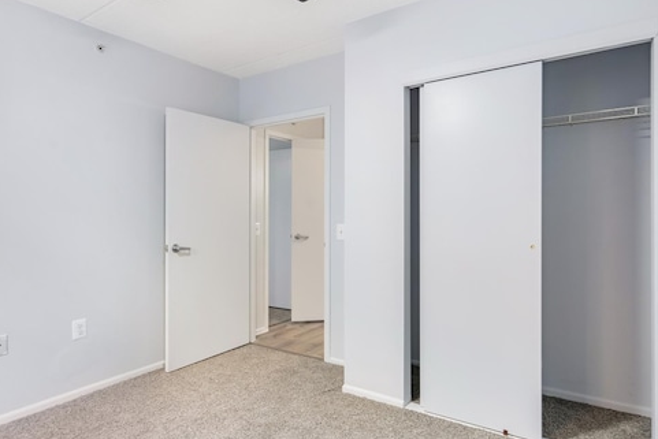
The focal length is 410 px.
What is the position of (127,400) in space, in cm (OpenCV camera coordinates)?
(-128, 115, 257)

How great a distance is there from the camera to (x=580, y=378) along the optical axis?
2.57 meters

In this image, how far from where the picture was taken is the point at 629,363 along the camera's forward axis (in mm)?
2419

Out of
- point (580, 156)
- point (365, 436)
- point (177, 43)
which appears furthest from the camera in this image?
point (177, 43)

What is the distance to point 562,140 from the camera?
2607 millimetres

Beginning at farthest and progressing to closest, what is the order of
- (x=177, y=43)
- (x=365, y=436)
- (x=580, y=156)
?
(x=177, y=43) → (x=580, y=156) → (x=365, y=436)

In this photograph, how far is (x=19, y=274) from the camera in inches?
93.1

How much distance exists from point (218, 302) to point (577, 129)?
9.39ft

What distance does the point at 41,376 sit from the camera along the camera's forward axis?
245 centimetres

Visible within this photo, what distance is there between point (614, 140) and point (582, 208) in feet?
1.39

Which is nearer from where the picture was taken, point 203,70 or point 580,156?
point 580,156

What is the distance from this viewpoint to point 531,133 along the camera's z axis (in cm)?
209

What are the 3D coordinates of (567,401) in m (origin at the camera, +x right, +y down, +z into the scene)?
(1.48, 1.14, 2.57)

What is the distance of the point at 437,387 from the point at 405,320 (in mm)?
412

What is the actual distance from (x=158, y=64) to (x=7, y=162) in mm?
1291

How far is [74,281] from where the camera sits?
263 centimetres

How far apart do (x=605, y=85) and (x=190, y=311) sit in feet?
10.4

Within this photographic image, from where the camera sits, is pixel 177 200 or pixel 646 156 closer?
pixel 646 156

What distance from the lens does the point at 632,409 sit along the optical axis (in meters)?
2.39

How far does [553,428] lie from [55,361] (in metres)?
2.94

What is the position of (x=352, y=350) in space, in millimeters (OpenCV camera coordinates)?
(150, 860, 2675)

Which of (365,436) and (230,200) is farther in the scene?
(230,200)

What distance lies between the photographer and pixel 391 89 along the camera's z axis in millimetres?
2508
